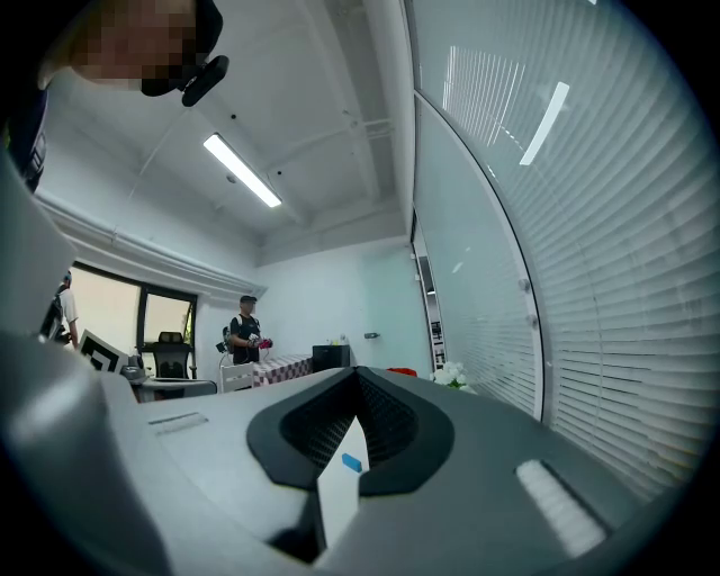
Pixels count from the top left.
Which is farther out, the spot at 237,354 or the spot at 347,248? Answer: the spot at 347,248
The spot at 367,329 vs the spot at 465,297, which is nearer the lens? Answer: the spot at 465,297
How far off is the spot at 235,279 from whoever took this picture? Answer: 246 centimetres
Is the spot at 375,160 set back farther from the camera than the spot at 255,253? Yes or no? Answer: no
